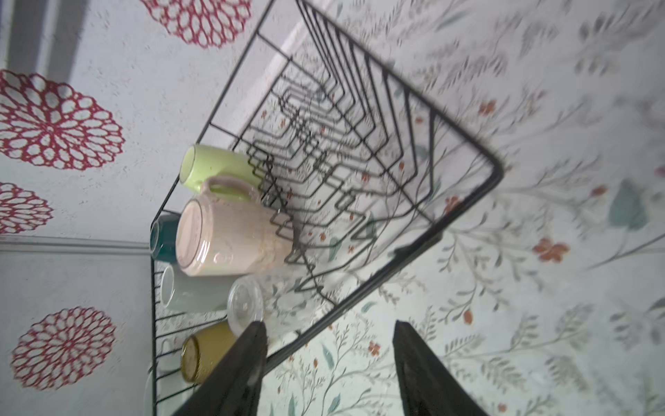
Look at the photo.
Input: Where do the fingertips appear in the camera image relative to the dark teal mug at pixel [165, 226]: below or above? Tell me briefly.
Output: In the camera image, the fingertips are below the dark teal mug at pixel [165, 226].
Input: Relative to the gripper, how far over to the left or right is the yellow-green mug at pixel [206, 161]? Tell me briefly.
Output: It's 17.1 centimetres left.
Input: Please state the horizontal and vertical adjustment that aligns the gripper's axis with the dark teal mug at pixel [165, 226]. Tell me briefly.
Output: It's 24.4 centimetres left and 9.8 centimetres down.
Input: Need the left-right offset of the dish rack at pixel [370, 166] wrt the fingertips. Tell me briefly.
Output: Looks like 5.4 centimetres right.
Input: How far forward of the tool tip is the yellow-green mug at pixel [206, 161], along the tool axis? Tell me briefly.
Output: Still 25.7 centimetres.
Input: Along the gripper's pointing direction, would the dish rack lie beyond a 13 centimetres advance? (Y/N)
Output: Y
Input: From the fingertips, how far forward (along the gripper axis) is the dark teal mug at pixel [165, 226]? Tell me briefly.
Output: Still 23.6 centimetres.
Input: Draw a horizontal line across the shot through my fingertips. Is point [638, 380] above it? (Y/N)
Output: N.
